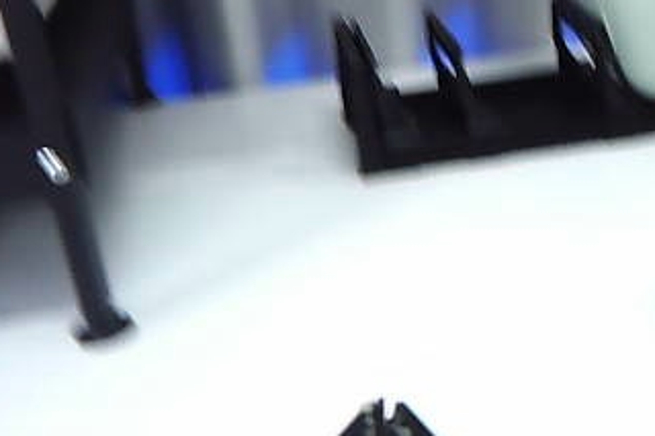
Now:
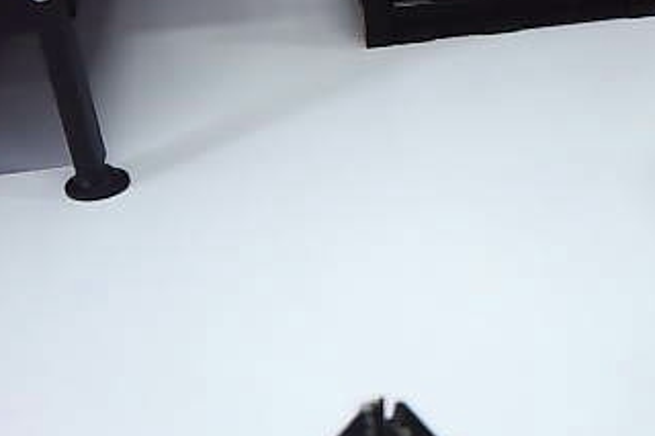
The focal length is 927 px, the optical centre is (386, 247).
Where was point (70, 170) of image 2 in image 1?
[76, 316]
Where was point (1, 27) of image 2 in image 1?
[12, 194]
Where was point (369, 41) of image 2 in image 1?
[364, 172]
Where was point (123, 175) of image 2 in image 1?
[128, 318]
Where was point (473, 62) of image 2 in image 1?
[462, 194]
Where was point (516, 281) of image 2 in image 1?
[502, 427]
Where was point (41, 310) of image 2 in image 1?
out of view
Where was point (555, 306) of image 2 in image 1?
out of view
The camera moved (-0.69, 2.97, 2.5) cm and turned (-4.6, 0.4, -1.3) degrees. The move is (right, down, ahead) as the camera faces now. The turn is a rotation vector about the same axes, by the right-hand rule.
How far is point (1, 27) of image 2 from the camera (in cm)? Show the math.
Match in image 1: (12, 194)
Lens distortion: small
Without the rotation = (12, 194) rotated by (4.6, -0.4, 1.3) degrees = (3, 110)
Shift in y = 110 - 27 = 83 px
Pixels from centre = 110 - 247 = -137 px
Depth = (focal length · move down - pixels from centre · move ahead) / shift = (927 · 2.97 - (-137) · 2.5) / 83 = (2753.19 - (-342.5)) / 83 = 3095.69 / 83 = 37.3 cm
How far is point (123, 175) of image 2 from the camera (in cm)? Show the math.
Match in image 1: (128, 318)
Lens distortion: small
Without the rotation = (128, 318) rotated by (4.6, -0.4, 1.3) degrees = (121, 238)
Shift in y = 238 - 175 = 63 px
Pixels from centre = 238 - 247 = -9 px
Depth = (focal length · move down - pixels from centre · move ahead) / shift = (927 · 2.97 - (-9) · 2.5) / 63 = (2753.19 - (-22.5)) / 63 = 2775.69 / 63 = 44.1 cm
